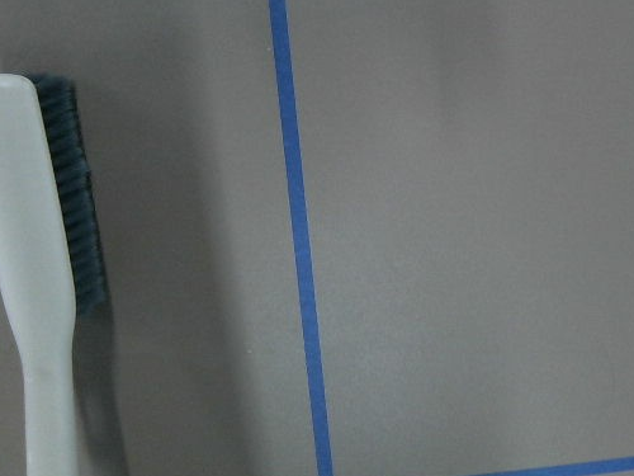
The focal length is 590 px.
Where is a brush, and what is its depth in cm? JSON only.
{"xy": [23, 126], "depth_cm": 30.6}
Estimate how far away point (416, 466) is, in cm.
39.5
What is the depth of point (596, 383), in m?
0.393
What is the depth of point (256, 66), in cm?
35.6
